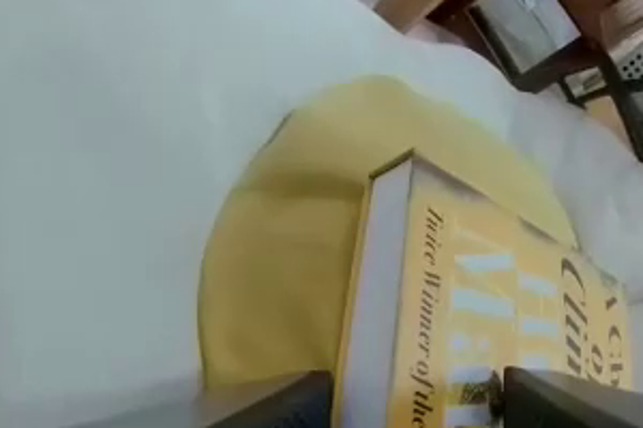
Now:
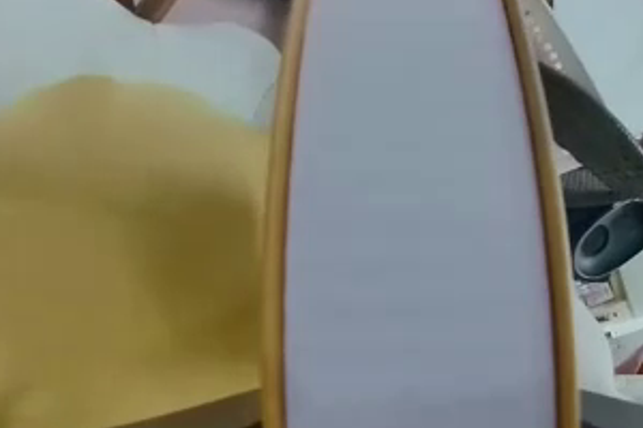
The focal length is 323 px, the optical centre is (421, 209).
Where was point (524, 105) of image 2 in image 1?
moved
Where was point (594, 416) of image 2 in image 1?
on the gripper
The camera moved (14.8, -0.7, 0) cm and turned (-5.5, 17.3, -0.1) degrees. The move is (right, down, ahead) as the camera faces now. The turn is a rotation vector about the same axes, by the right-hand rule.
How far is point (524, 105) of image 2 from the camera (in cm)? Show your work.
Same point in image 1: it moved, so can't triangulate
Depth by eye ≈ 6.1 cm
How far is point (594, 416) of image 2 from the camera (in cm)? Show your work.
Same point in image 1: it moves with the camera, so can't triangulate
Depth by eye ≈ 6.8 cm
